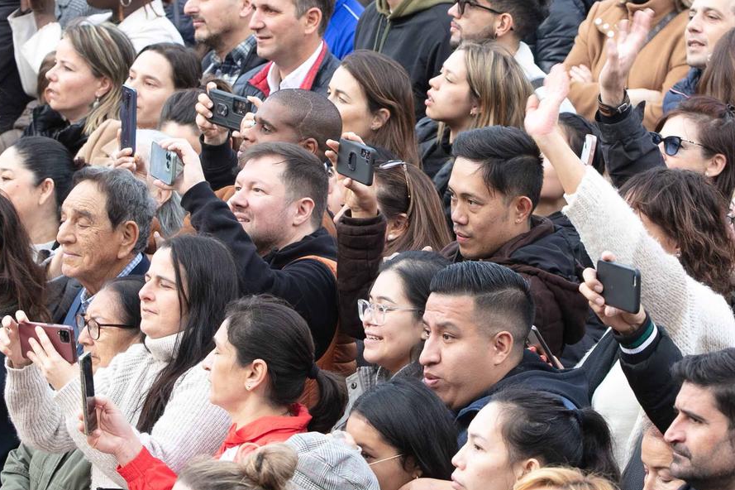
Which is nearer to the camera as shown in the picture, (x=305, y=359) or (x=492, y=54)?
(x=305, y=359)

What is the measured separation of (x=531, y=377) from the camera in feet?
31.8

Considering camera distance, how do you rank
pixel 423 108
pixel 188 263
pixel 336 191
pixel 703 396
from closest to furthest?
pixel 703 396
pixel 188 263
pixel 336 191
pixel 423 108

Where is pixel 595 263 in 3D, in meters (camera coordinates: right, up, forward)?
(0.53, -0.04, 9.54)

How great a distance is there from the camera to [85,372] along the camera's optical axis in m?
9.05

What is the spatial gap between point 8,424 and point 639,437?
6.50 ft

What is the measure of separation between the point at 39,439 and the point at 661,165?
231 cm

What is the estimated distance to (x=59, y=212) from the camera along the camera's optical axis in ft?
39.7

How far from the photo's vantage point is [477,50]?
12640 mm

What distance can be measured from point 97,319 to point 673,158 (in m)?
2.05

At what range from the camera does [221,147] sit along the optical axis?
12381 millimetres

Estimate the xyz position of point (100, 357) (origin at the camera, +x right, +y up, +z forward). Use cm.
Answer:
(-69, -29, 1070)

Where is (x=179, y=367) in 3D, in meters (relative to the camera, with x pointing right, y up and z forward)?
(-0.46, -0.30, 10.23)

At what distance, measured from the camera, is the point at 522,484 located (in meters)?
8.24

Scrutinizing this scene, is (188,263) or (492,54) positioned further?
(492,54)

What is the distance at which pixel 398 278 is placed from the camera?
10.0 m

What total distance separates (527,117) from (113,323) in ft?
4.56

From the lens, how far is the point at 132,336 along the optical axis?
10742 mm

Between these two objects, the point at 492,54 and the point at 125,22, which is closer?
the point at 492,54

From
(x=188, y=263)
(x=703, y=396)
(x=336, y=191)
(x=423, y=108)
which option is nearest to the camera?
(x=703, y=396)

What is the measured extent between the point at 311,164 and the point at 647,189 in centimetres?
123

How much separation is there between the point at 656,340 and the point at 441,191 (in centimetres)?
364

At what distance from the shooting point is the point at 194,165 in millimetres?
11219
